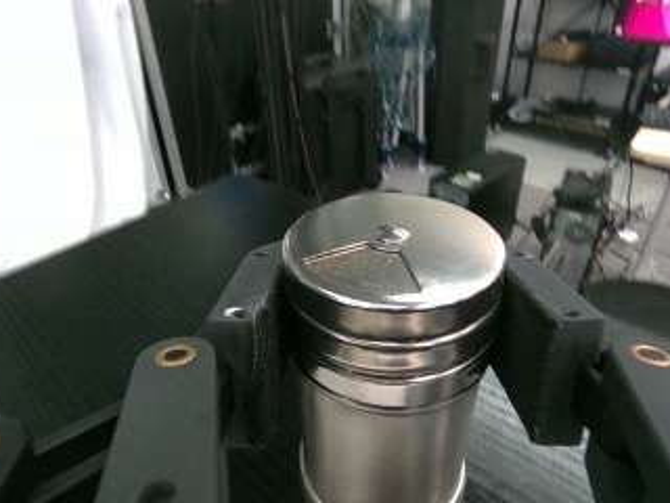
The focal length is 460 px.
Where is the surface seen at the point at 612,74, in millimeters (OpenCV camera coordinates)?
(1601, -1021, 2572)

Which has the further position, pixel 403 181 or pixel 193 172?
pixel 403 181

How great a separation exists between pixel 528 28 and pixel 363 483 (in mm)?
3293

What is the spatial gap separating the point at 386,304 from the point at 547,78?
3279mm

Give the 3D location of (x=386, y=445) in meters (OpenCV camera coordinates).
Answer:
(0.009, 0.032, 0.075)

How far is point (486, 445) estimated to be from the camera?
0.156 meters

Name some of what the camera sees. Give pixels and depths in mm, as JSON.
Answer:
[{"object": "upright steel shaker", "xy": [392, 315], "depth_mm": 64}]

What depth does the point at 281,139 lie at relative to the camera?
1.320 m

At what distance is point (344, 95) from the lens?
1.878m

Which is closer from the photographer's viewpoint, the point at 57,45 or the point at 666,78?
the point at 57,45

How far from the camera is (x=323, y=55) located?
6.639ft

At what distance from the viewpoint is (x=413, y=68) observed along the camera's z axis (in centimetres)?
214.4

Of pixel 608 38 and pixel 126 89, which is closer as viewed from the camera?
pixel 126 89

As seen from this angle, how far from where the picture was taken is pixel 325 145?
193.4 centimetres

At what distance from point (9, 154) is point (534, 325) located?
1777 millimetres

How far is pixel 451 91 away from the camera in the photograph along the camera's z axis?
2.204 m

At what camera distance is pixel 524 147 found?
265.6 centimetres

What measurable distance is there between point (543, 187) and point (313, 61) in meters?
1.266
